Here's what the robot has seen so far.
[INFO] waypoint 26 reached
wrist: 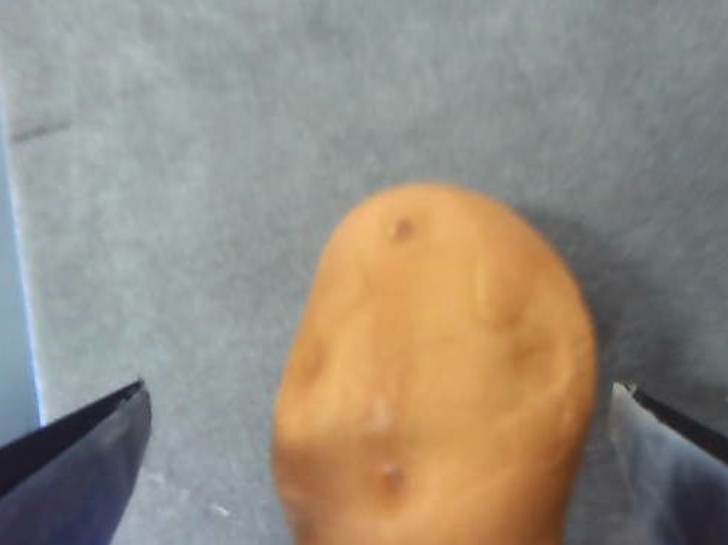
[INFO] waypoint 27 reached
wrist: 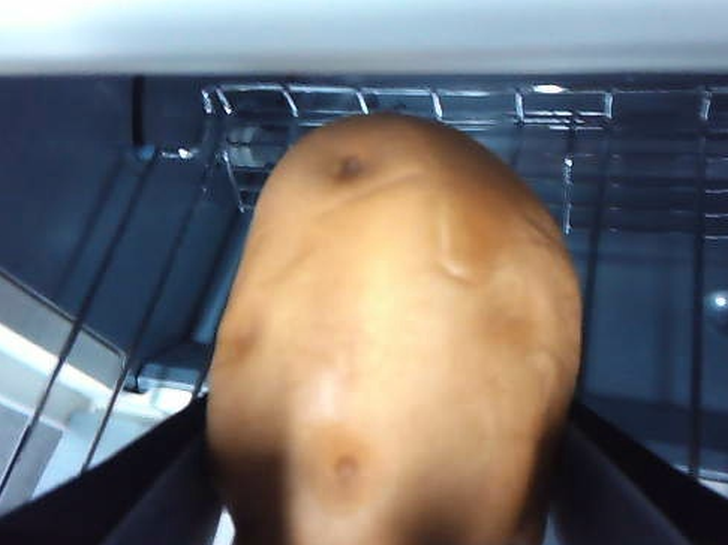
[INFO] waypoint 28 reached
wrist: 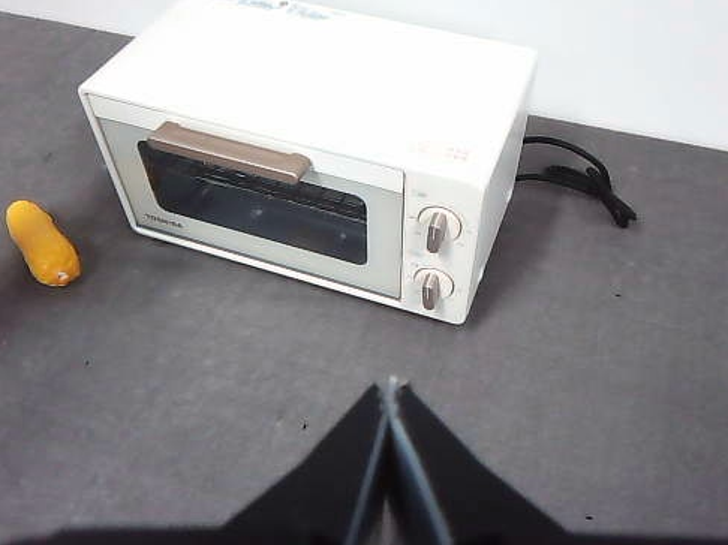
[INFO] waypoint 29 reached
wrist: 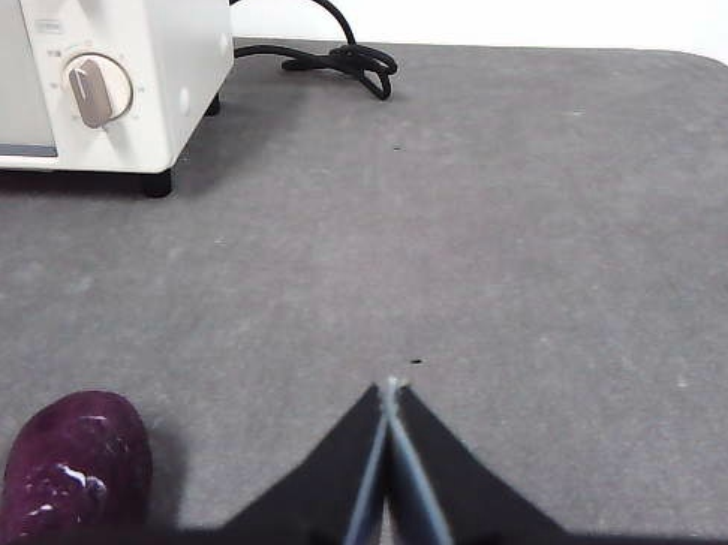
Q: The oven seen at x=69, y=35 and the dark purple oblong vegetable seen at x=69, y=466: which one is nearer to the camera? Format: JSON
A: {"result": "dark purple oblong vegetable"}
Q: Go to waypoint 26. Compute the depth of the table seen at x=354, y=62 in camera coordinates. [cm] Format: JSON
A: {"result_cm": 19.6}
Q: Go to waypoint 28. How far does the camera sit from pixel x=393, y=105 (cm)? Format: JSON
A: {"result_cm": 57.3}
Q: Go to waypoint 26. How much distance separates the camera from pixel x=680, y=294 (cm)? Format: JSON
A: {"result_cm": 16.5}
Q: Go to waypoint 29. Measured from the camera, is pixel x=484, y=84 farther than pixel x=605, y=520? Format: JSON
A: {"result": true}
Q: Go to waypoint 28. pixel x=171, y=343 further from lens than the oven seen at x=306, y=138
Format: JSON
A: {"result": true}
